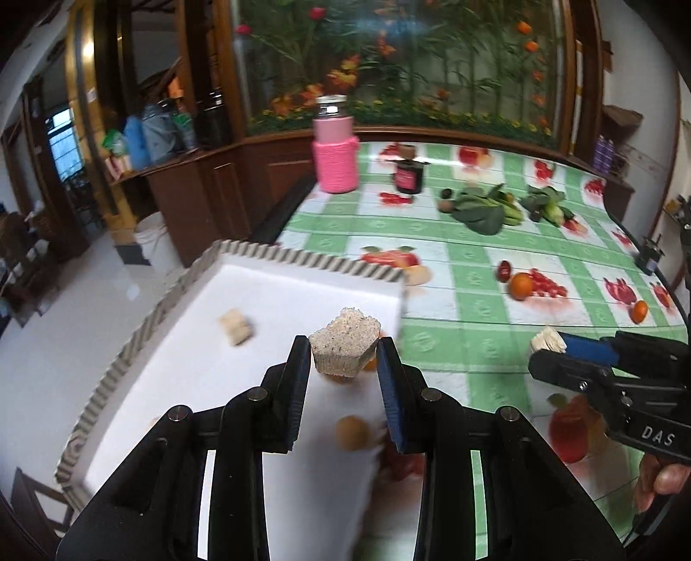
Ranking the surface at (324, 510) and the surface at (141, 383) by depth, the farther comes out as the surface at (141, 383).
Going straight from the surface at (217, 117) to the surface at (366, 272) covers 132.0 centimeters.
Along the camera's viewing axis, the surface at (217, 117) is 105.8 centimeters out.
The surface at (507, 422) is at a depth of 6.0 centimeters.
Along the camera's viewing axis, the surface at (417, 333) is 24.6 centimeters out.
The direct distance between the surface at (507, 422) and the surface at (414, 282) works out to 24.5 centimeters.
